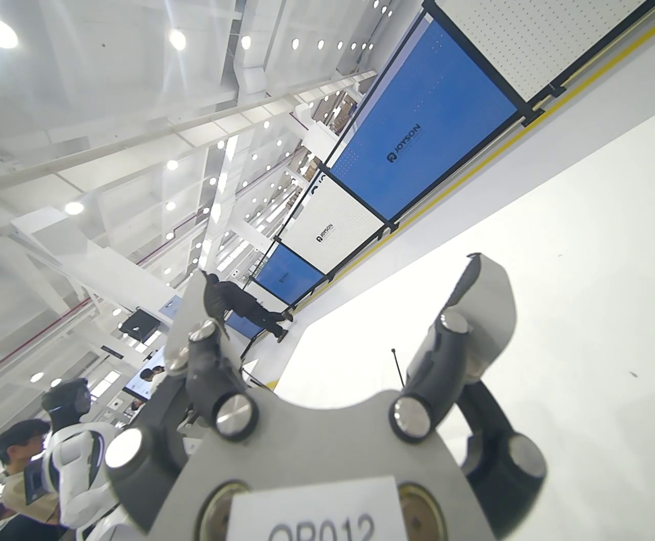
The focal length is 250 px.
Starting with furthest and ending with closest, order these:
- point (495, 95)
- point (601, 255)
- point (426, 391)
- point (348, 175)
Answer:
point (348, 175), point (495, 95), point (601, 255), point (426, 391)

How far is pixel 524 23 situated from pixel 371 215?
175.5cm

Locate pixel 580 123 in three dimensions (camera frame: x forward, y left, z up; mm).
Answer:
(1297, -1391, 771)

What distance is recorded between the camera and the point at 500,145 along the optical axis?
6.074ft

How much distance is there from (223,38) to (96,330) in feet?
18.539

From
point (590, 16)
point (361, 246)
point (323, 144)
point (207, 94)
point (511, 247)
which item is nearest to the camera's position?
point (511, 247)

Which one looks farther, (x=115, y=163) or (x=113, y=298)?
(x=113, y=298)

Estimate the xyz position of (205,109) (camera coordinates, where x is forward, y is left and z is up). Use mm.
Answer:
(4219, 2355, 2796)

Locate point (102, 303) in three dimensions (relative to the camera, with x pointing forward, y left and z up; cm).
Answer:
(449.3, 457.9, -85.1)

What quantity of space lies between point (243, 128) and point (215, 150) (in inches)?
35.55

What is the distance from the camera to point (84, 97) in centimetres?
276.8

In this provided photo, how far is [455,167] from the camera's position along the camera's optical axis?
6.961 feet

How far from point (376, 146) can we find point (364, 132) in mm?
170

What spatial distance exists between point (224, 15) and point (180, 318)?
5.161 m

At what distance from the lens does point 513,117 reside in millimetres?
1775

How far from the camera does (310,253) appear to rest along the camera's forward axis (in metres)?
3.408

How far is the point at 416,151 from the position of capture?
7.030 feet

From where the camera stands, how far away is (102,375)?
423.5cm

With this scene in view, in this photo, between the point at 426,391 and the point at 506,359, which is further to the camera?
the point at 506,359

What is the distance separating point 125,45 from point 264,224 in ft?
11.059

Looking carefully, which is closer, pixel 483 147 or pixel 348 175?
pixel 483 147

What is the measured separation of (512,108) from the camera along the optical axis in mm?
1750

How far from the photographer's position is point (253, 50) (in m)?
4.001
